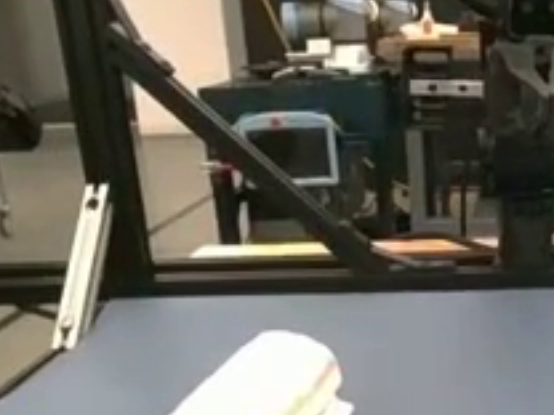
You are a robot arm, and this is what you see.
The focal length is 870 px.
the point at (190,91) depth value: 0.776m
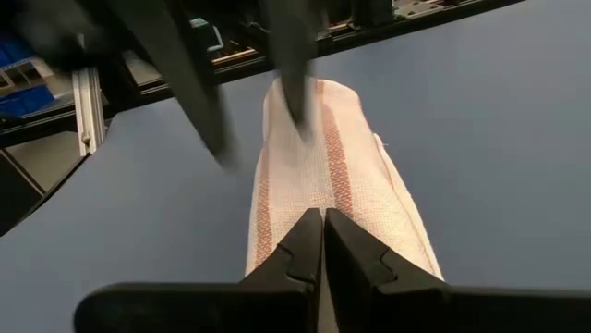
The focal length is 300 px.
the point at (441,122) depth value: 0.163m
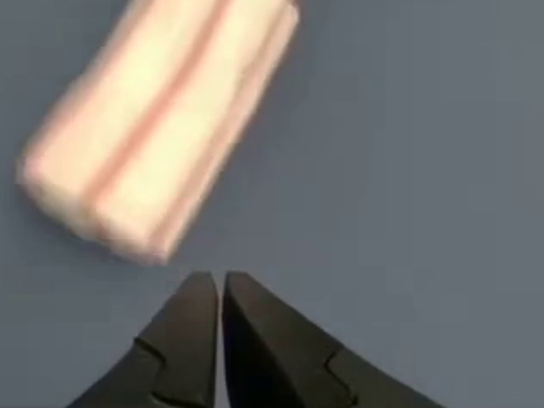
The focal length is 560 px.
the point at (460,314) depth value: 0.319m
